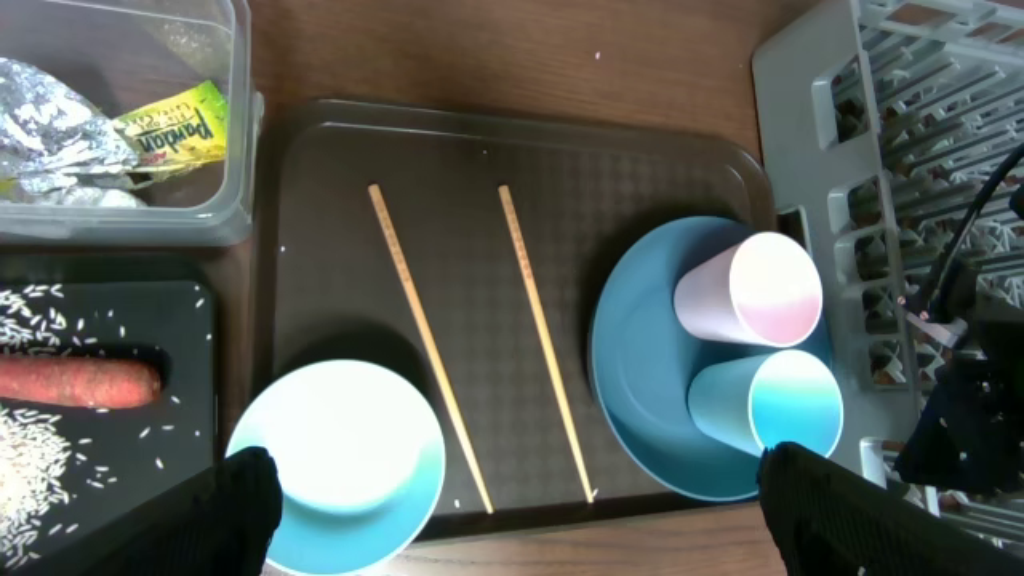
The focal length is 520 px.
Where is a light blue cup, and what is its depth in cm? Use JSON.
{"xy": [765, 399], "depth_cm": 37.1}
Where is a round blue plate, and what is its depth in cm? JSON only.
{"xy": [648, 357], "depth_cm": 40.1}
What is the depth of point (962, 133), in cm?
50.9
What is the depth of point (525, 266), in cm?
38.5
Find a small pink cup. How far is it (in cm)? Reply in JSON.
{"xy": [748, 295], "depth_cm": 36.2}
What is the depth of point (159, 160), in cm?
32.7
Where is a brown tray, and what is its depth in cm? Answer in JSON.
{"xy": [602, 181], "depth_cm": 41.6}
